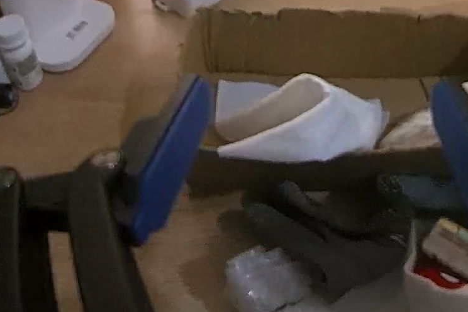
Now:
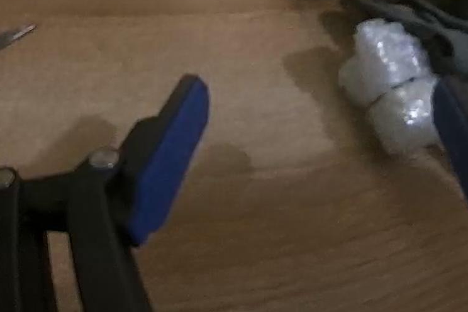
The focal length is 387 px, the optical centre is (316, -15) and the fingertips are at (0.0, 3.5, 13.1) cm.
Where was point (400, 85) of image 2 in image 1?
out of view
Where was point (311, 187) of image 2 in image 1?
out of view
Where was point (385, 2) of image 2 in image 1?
[271, 217]
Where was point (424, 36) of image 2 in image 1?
[303, 260]
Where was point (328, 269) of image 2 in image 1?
out of view
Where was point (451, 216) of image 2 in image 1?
out of view
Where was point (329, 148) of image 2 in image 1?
out of view
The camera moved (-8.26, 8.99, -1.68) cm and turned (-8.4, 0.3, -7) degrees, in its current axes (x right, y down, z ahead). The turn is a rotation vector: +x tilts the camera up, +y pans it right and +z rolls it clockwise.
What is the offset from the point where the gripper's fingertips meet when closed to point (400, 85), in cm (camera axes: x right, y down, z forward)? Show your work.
Match in image 1: out of view, so can't triangulate
Depth ≈ 17.7 cm
Right of the camera ≈ 4.0 cm
Down from the camera ≈ 4.7 cm
From the fingertips = (right, down, depth) − fingertips = (4.0, 4.7, 17.7) − (0.0, 3.5, 13.1) = (4.0, 1.2, 4.6) cm
Between the fingers? no
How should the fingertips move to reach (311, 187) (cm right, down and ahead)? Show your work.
Match in image 1: out of view, so can't triangulate
Depth ≈ 15.9 cm
Right of the camera ≈ -0.3 cm
Down from the camera ≈ 9.2 cm
From the fingertips = (right, down, depth) − fingertips = (-0.3, 9.2, 15.9) − (0.0, 3.5, 13.1) = (-0.3, 5.7, 2.8) cm
Between the fingers? no
